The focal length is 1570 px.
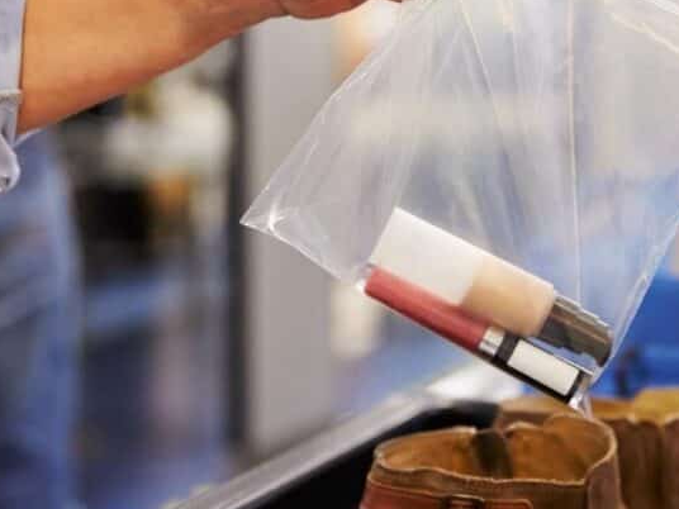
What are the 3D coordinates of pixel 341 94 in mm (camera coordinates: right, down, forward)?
(1, -71, 696)

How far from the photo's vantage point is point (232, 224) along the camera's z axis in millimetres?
3452

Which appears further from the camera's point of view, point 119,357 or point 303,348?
point 119,357

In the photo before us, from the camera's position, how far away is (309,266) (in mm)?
3509

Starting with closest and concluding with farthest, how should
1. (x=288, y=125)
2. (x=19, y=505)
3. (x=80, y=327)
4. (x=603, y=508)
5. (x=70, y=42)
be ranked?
1. (x=603, y=508)
2. (x=70, y=42)
3. (x=19, y=505)
4. (x=288, y=125)
5. (x=80, y=327)

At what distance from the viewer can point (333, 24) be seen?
3640 millimetres

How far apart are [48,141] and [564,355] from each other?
4.51ft

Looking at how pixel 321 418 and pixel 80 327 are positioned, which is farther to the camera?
pixel 80 327

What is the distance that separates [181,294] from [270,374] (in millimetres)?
2160

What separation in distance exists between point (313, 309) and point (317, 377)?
0.54ft

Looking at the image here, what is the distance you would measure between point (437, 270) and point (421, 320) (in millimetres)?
21

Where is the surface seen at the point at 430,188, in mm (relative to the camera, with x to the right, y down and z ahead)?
(40, -29, 694)

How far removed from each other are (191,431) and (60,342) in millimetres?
1791

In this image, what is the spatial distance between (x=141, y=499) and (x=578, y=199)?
8.25 ft

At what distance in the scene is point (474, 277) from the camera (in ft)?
2.03

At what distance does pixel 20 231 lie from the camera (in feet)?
6.11

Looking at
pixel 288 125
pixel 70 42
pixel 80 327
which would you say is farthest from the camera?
pixel 80 327

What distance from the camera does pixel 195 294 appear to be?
562 cm

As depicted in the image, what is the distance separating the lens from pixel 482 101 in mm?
707

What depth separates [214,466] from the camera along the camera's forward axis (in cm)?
339

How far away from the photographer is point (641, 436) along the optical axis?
763mm

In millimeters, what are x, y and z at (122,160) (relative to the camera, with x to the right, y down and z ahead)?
(-709, -309, 5160)

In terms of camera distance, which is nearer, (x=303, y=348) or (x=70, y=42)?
(x=70, y=42)
